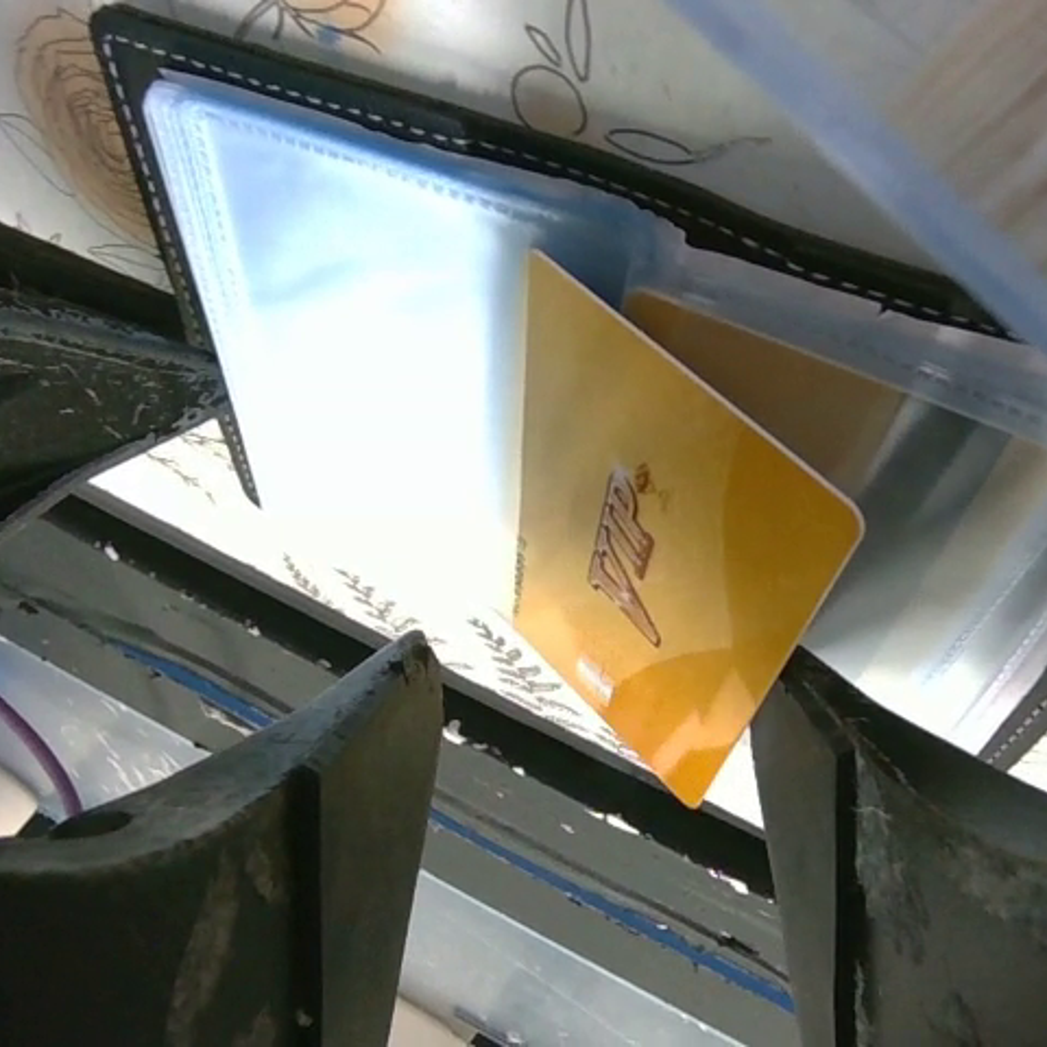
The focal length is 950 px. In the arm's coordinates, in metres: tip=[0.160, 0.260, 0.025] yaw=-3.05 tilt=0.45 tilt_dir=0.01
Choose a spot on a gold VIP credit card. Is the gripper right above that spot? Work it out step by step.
Gold VIP credit card: pixel (655, 566)
Going straight down, the gripper lands at: (600, 636)
Gap right in the image ≈ 0.009 m
Gap up in the image ≈ 0.021 m
Image right, in the arm's axes = (cos(yaw), sin(yaw)) = (cos(-3.05), sin(-3.05)) = (-0.996, -0.091)
Image up, in the arm's axes = (-sin(yaw), cos(yaw)) = (0.091, -0.996)
Move = gap right · image right + gap up · image up = 0.009 · (-0.996, -0.091) + 0.021 · (0.091, -0.996) = (-0.007, -0.022) m
New position = tip + move = (0.160, 0.260) + (-0.007, -0.022) = (0.153, 0.238) m
Length of the move = √((-0.007)² + (-0.022)²) = 0.023 m
Lined up (within 0.02 m)? 0.023 ≥ 0.02, so no
